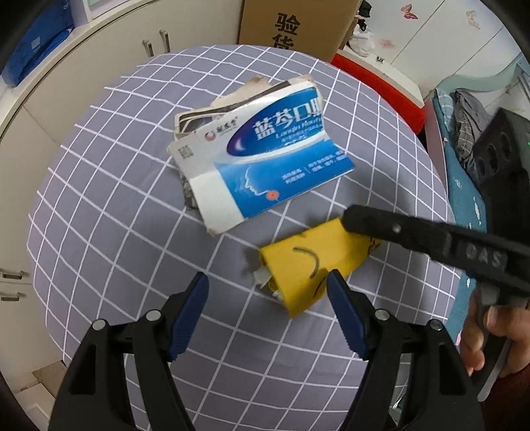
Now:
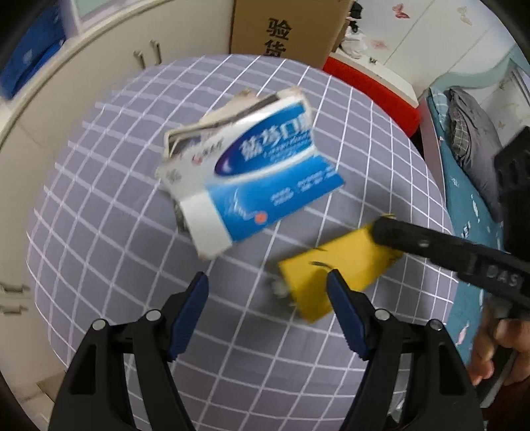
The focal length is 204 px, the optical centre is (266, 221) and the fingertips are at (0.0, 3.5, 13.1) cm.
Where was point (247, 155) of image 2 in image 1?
[260, 134]
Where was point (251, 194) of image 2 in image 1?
[262, 173]
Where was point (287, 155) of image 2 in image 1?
[298, 138]
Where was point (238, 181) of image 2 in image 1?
[249, 161]
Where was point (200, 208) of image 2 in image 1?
[210, 186]
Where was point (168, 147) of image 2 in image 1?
[179, 126]
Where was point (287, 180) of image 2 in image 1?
[297, 161]
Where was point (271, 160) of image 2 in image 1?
[283, 142]
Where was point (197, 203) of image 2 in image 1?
[207, 181]
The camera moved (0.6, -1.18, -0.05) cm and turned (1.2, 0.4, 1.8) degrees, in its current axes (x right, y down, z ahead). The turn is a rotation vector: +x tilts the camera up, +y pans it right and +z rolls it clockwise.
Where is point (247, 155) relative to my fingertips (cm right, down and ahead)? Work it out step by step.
Match in image 1: (260, 134)
Lens distortion: too large to triangulate
Depth ~ 14.0 cm
Right of the camera ~ -1.3 cm
Down from the camera ~ -4.8 cm
Offset = (right, down, depth) - fingertips = (-1.3, -4.8, 14.0) - (0.0, 3.5, 13.1) = (-1.3, -8.3, 0.9) cm
Between the fingers? no
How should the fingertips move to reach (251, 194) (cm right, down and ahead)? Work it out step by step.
Match in image 1: (262, 173)
Lens distortion: small
Without the rotation = (262, 173) rotated by (-1.2, -0.4, -1.8) degrees = (259, 178)
Shift in y = 178 - 194 = -16 px
Pixels from centre = 178 - 221 = -43 px
Depth = (focal length * move down - pixels from centre * move ahead) / shift = (204 * (-1.18) - (-43) * (-0.05)) / (-16) = (-240.72 - 2.15) / (-16) = -242.87 / (-16) = 15.2 cm
Right of the camera = (x - centre x) * depth / focal length = (251 - 266) * 15.2 / 204 = -1.1 cm
Down from the camera = (y - centre y) * depth / focal length = (194 - 221) * 15.2 / 204 = -2.0 cm
Offset = (right, down, depth) - fingertips = (-1.1, -2.0, 15.2) - (0.0, 3.5, 13.1) = (-1.1, -5.5, 2.1) cm
Between the fingers? no
